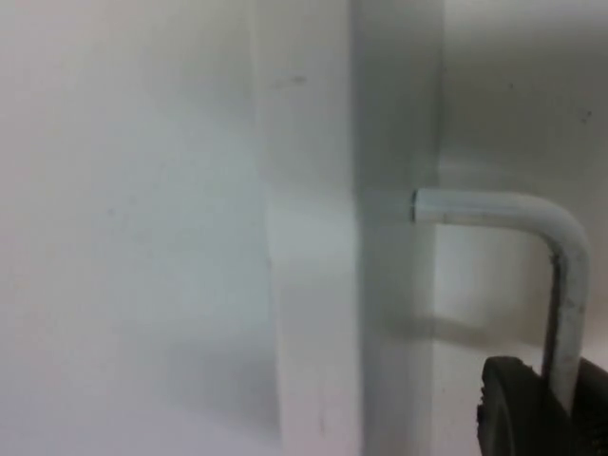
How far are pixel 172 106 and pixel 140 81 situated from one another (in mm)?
12

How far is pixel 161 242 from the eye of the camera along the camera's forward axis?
0.579 feet

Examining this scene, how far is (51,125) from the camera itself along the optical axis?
0.594ft

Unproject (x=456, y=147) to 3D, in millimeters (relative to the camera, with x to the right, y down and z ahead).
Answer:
(33, -20, 128)

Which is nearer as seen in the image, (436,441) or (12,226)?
(436,441)

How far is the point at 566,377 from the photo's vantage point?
0.108 metres

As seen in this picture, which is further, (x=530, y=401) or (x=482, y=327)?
(x=482, y=327)

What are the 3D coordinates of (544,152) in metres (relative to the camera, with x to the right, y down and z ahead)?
(0.049, -0.018, 0.121)

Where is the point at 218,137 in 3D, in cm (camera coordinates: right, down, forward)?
(-2.4, -2.7, 15.5)

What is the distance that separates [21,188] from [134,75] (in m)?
0.067

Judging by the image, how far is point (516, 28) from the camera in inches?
4.55

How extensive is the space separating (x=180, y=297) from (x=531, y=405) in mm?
114

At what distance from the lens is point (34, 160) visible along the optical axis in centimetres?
18.9

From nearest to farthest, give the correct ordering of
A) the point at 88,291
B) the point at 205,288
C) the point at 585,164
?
the point at 585,164 → the point at 205,288 → the point at 88,291

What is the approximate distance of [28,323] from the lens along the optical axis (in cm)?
22.0

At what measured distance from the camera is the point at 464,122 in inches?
4.96

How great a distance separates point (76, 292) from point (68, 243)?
0.059 ft

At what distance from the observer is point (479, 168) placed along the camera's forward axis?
128 mm

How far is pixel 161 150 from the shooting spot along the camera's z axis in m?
0.165

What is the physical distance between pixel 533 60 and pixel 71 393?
0.639 feet

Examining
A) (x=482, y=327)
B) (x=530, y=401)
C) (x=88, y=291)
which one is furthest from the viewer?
(x=88, y=291)

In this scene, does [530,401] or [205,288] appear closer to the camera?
[530,401]
